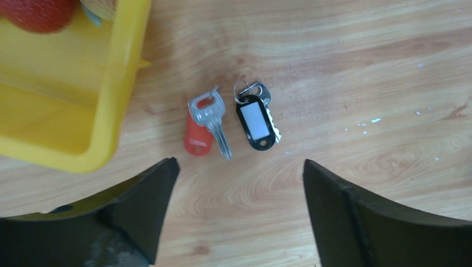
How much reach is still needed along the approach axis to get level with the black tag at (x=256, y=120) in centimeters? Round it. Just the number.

5

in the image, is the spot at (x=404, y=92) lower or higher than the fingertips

Higher

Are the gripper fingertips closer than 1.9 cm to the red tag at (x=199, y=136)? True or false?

False

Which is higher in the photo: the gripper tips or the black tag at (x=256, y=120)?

The black tag at (x=256, y=120)

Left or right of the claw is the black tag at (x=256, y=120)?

right

